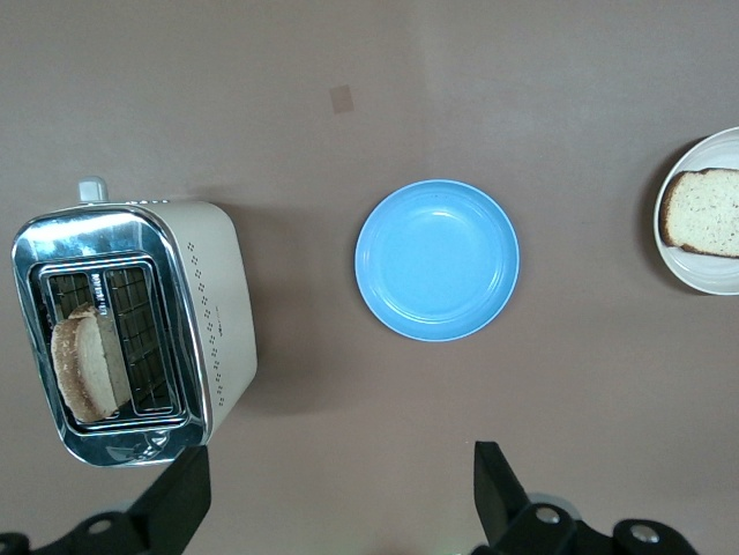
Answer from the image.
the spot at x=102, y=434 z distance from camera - 42.2 cm
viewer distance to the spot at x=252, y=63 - 52.6 cm
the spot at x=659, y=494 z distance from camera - 62.1 cm
